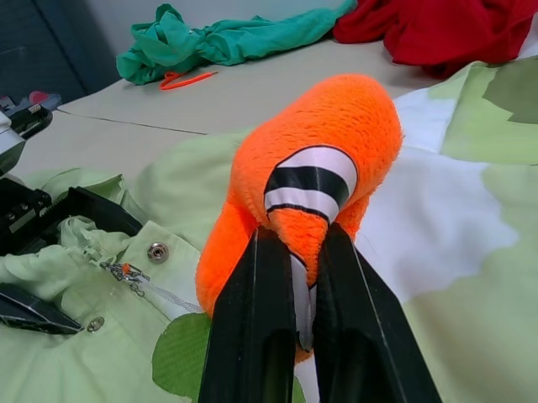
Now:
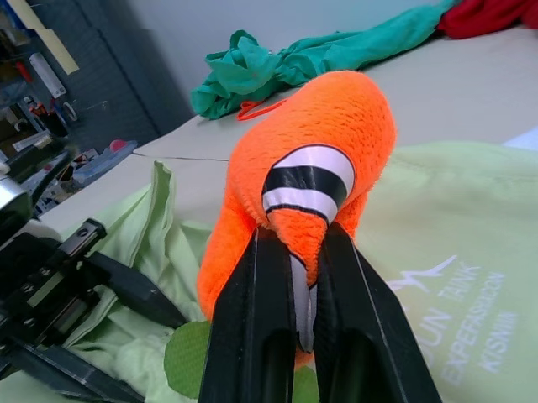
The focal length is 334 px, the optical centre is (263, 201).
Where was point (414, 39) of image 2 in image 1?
[310, 36]
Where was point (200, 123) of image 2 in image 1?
[126, 87]
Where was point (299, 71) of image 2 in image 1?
[218, 50]
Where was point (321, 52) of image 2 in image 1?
[237, 36]
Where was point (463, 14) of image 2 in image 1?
[349, 23]
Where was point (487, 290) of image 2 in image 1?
hidden
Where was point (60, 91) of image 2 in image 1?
out of view
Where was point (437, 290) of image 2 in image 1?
hidden
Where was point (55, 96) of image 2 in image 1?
out of view
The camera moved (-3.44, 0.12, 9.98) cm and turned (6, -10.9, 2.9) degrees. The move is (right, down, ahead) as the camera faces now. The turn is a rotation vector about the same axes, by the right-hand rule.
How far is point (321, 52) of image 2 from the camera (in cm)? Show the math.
Same point in image 1: (237, 36)
Lens distortion: small
Without the rotation = (237, 36) rotated by (-6, 10.9, -2.9) degrees = (293, 77)
Parallax in x = 293 - 321 = -28 px
Pixels from centre = 293 - 263 = 30 px
Depth = (focal length × move right - pixels from centre × move ahead) / parallax = (334 × (-3.44) - 30 × 9.98) / (-28) = (-1148.96 - 299.4) / (-28) = -1448.36 / (-28) = 51.7 cm
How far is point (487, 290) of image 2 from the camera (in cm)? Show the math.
Same point in image 1: hidden, so can't triangulate
Depth by eye ≈ 12.2 cm
